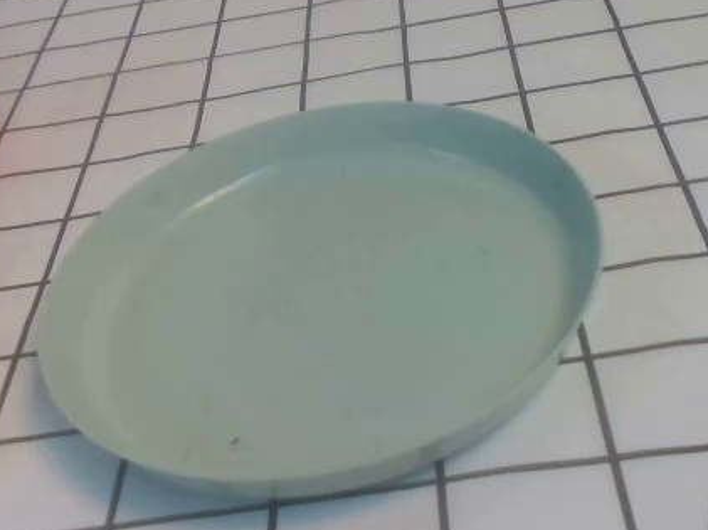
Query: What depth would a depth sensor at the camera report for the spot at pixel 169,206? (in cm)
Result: approx. 42.0 cm
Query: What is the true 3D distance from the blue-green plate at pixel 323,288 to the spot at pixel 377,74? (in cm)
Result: approx. 15.7 cm
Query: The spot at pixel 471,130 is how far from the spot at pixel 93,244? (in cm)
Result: approx. 15.6 cm
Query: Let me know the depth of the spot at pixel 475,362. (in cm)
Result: approx. 33.4 cm
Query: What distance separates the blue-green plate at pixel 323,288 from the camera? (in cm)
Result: approx. 37.7 cm
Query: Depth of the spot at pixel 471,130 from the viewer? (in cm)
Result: approx. 41.6 cm
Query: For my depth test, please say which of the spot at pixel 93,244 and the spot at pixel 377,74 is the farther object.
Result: the spot at pixel 377,74
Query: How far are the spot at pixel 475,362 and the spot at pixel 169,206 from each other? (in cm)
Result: approx. 15.4 cm
